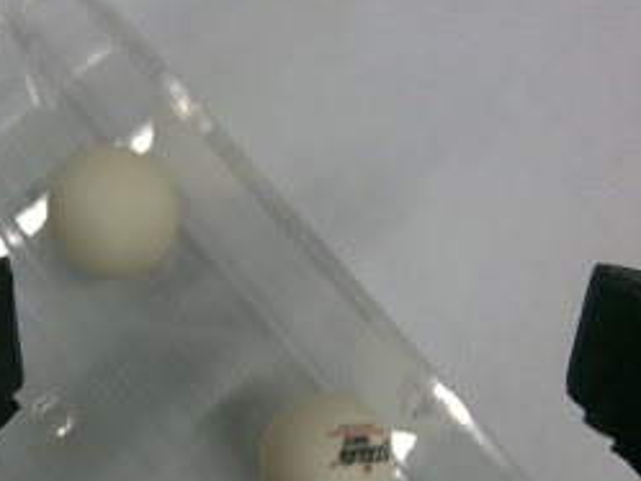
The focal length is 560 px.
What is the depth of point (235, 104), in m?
0.206
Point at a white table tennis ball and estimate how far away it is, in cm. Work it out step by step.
Position in the image: (328, 464)
Edges: (261, 464), (395, 464)
Apparent span = 395 − 261 = 134 px
Actual span ≈ 3.6 cm
Depth = focal length × actual span ÷ apparent span = 560 × 3.6 ÷ 134 = 15.0 cm
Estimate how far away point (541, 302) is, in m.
0.208
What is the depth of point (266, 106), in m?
0.207
